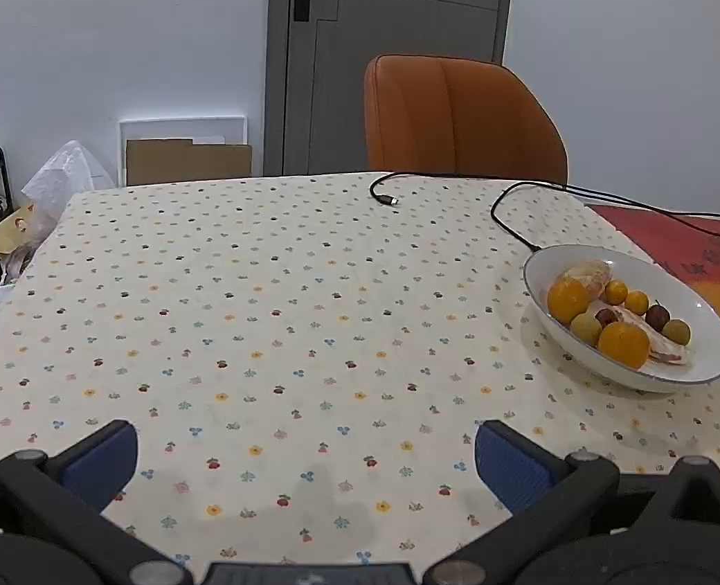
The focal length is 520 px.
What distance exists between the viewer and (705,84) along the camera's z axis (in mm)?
920

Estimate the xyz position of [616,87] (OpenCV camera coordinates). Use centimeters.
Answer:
(72.7, -56.8, 123.2)

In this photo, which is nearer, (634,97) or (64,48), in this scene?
(634,97)

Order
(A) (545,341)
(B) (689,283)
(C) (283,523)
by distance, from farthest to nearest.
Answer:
(B) (689,283)
(A) (545,341)
(C) (283,523)

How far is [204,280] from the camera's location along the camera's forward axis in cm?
42.7

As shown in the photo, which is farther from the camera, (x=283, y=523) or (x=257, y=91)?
(x=257, y=91)

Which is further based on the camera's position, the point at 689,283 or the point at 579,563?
the point at 689,283

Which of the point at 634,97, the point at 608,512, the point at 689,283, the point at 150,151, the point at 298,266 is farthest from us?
the point at 150,151

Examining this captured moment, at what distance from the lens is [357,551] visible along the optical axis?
232 millimetres

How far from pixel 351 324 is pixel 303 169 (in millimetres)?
1548

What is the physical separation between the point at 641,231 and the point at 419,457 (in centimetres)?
55.4

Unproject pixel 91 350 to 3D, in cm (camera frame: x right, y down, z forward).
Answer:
(-19.1, 4.1, 33.1)

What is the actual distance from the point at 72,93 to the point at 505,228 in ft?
5.26

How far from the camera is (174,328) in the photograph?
0.37 m

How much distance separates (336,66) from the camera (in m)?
1.69

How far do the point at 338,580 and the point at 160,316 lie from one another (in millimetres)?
355

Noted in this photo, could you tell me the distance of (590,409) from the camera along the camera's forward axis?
0.34 metres

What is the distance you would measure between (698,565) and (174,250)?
47.5cm

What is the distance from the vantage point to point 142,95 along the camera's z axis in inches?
62.18

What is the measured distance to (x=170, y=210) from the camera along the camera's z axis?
541 millimetres

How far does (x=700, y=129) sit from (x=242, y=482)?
1214mm

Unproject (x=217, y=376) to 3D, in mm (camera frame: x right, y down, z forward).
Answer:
(-94, 56, 330)

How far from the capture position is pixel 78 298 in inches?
15.06
